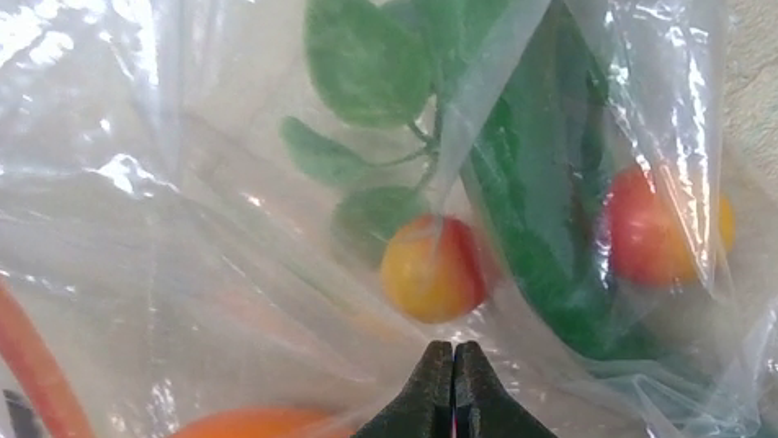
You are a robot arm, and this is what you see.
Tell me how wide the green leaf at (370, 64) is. I'd estimate 3.0 centimetres.
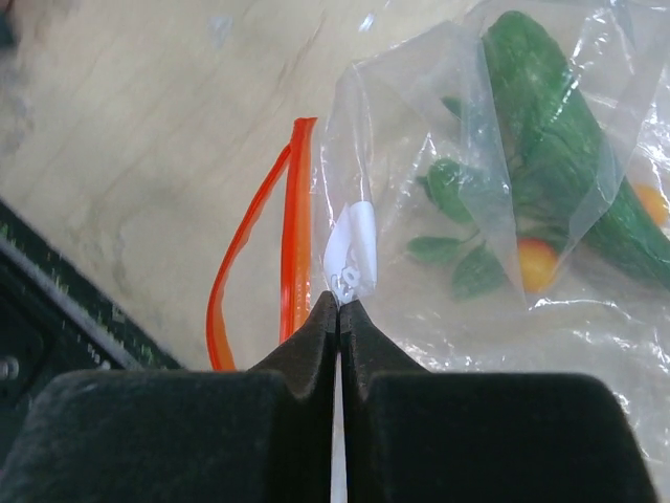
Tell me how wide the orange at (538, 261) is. I'd estimate 1.7 centimetres.
